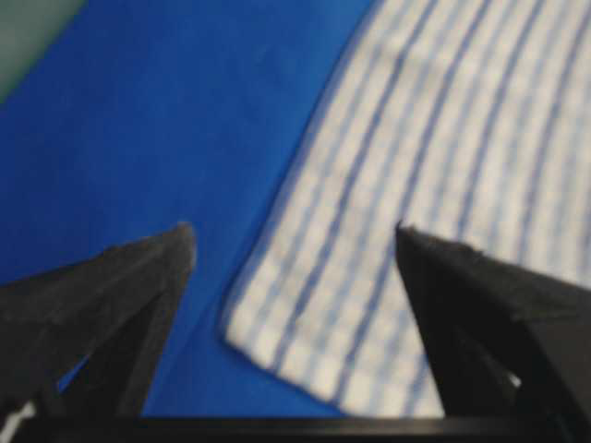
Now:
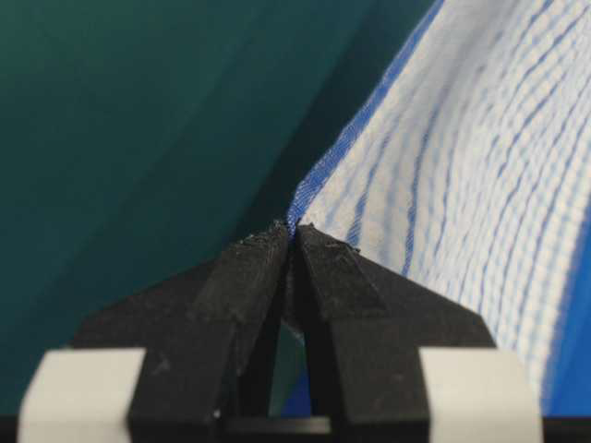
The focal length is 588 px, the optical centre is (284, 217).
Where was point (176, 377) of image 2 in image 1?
on the gripper
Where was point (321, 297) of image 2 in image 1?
on the gripper
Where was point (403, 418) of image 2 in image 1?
on the gripper
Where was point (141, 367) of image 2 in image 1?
on the gripper
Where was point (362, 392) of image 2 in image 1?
on the gripper
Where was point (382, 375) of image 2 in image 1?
on the gripper
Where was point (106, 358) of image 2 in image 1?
moved
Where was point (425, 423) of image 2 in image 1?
on the gripper
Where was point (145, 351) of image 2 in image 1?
on the gripper
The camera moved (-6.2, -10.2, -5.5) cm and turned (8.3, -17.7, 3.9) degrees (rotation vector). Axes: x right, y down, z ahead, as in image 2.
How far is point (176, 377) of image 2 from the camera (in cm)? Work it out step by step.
In image 1: it moves with the camera, so can't triangulate
Depth ≈ 7.7 cm
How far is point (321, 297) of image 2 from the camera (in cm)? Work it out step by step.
In image 1: it moves with the camera, so can't triangulate
Depth ≈ 10.1 cm
